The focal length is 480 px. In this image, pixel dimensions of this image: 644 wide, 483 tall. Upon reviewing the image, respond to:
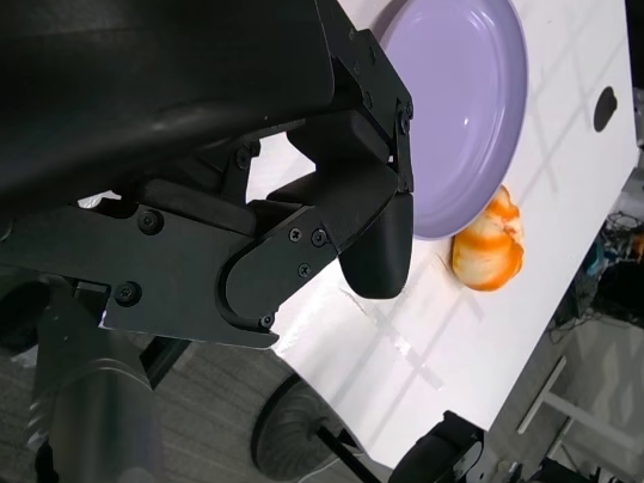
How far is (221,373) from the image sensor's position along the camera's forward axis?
4.090 feet

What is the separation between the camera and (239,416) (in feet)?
4.389

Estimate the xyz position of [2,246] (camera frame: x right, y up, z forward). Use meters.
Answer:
(-0.046, -0.001, 0.070)

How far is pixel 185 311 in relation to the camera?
92 millimetres

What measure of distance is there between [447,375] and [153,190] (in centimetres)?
50.3

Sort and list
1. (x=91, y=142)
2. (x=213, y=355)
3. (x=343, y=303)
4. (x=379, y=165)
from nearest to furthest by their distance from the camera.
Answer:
(x=91, y=142) < (x=379, y=165) < (x=343, y=303) < (x=213, y=355)

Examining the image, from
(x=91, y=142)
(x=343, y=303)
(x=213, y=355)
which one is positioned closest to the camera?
(x=91, y=142)

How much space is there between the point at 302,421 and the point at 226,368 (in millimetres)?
368

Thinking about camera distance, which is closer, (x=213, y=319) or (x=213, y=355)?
(x=213, y=319)

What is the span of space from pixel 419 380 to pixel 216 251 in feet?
1.454

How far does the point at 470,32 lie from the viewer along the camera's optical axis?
377 millimetres

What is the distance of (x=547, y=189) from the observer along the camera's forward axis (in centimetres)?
57.5

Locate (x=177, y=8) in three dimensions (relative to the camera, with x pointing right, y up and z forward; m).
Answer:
(-0.020, 0.032, 0.065)

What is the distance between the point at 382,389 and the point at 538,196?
30.4 centimetres

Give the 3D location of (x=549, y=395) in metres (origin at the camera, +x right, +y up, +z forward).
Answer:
(1.411, -0.956, 2.889)

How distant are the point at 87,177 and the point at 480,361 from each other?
58.6 centimetres

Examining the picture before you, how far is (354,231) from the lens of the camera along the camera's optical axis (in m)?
0.119

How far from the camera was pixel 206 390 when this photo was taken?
123.3cm

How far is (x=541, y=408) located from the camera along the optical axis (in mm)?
3005

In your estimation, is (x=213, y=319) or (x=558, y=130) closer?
(x=213, y=319)

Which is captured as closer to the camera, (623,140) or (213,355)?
(623,140)

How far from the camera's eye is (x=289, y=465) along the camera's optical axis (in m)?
1.508

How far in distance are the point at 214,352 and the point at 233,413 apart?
22.4 centimetres
